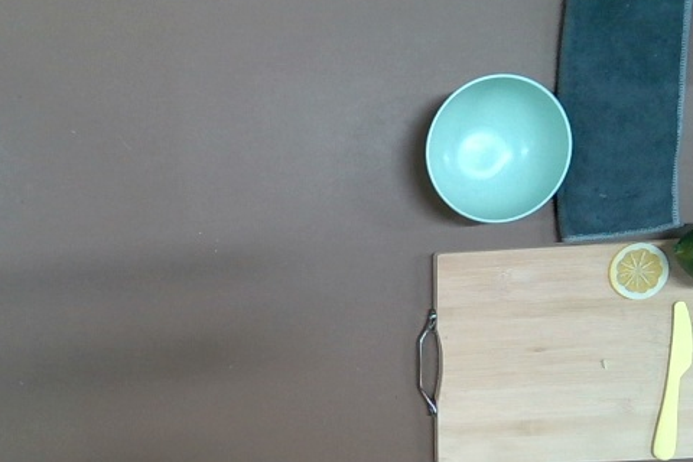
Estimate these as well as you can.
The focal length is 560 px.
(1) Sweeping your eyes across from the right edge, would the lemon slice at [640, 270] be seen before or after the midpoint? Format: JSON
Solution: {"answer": "before"}
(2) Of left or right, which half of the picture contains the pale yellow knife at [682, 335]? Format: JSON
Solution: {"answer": "right"}
